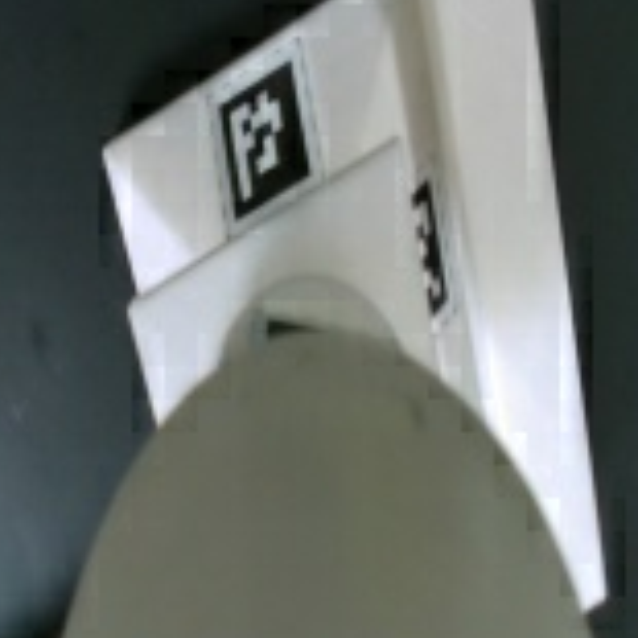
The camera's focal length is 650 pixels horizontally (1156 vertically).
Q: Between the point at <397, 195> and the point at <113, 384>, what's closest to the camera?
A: the point at <397, 195>
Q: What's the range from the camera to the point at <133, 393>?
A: 7.6 inches
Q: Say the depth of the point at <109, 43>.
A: 7.0 inches
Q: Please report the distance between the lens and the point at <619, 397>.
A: 8.0 inches
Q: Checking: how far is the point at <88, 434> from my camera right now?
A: 7.7 inches
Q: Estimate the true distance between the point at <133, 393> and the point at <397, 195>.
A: 4.0 inches
